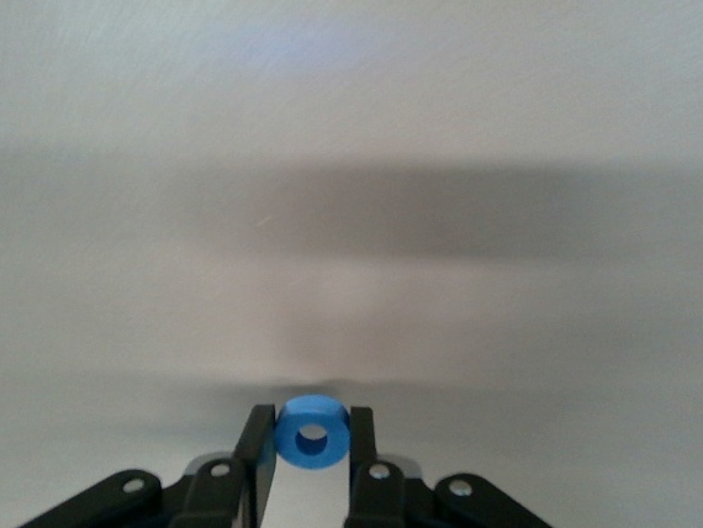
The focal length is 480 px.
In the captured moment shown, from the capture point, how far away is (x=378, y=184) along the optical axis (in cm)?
14.8

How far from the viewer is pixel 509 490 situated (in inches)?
7.28

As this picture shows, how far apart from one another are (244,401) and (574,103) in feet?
0.48

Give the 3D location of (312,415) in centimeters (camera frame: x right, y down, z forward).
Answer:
(-1.2, 4.6, 14.7)

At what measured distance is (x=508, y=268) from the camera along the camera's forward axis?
6.15 inches

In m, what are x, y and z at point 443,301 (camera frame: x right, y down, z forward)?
(0.031, 0.013, 0.160)

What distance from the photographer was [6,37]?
0.13 meters

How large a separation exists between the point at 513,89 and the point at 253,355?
120 millimetres

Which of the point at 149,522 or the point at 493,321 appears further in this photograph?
the point at 493,321

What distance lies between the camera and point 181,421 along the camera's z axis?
176 mm

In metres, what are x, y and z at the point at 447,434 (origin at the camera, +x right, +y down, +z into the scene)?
(0.035, 0.063, 0.177)

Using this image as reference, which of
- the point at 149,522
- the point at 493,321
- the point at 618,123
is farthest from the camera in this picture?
the point at 493,321

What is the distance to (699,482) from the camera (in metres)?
0.18

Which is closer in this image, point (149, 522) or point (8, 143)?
point (149, 522)

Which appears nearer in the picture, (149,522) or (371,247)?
(149,522)

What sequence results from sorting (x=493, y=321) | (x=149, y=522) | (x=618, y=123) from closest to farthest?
(x=149, y=522) < (x=618, y=123) < (x=493, y=321)

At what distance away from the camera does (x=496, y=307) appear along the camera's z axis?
6.32 inches

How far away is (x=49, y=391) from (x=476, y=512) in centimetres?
15.4

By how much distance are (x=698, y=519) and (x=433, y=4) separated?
215 mm

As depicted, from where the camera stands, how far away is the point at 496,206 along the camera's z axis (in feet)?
0.49

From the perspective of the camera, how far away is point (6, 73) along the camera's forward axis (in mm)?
137

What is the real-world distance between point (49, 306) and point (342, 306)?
100 mm

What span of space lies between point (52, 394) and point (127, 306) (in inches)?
1.90
